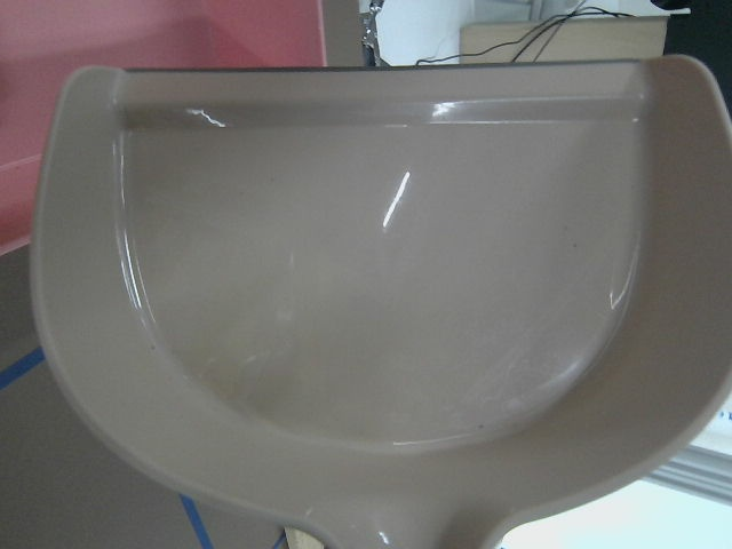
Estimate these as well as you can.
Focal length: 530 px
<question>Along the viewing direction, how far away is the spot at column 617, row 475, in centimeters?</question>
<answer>Approximately 17.2 cm.</answer>
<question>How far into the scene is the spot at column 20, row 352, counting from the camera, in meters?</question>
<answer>Approximately 0.324 m.</answer>
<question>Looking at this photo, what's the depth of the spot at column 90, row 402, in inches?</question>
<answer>Approximately 6.9 in.</answer>
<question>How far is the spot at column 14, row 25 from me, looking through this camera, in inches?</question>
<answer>Approximately 11.0 in.</answer>
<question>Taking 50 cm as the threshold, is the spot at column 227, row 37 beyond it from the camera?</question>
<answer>No.</answer>
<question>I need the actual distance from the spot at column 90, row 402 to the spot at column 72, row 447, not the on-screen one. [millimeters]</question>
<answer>Approximately 249 mm.</answer>
